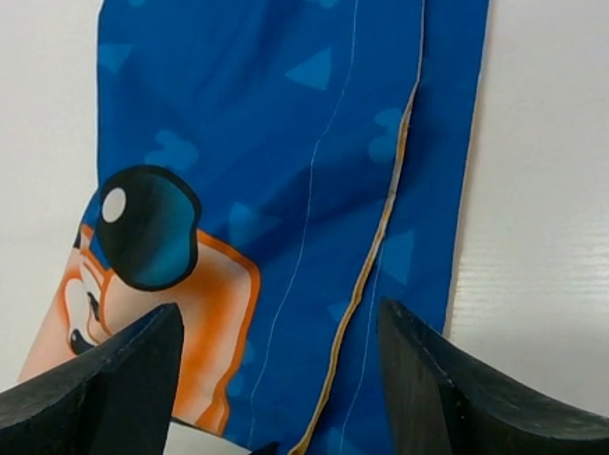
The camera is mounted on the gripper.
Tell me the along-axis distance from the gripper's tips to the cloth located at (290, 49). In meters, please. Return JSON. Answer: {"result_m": 0.254}
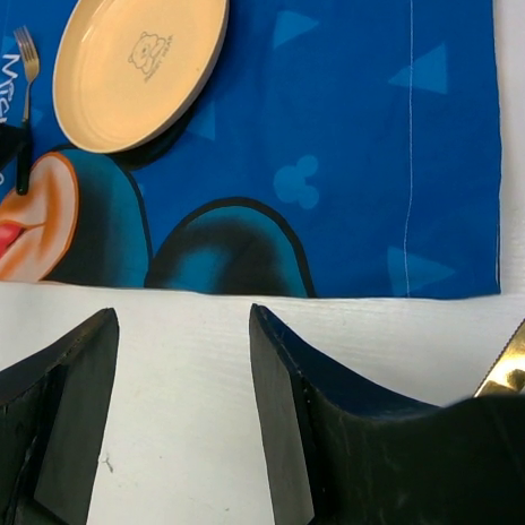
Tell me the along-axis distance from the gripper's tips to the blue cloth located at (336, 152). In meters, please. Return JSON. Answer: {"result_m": 0.149}
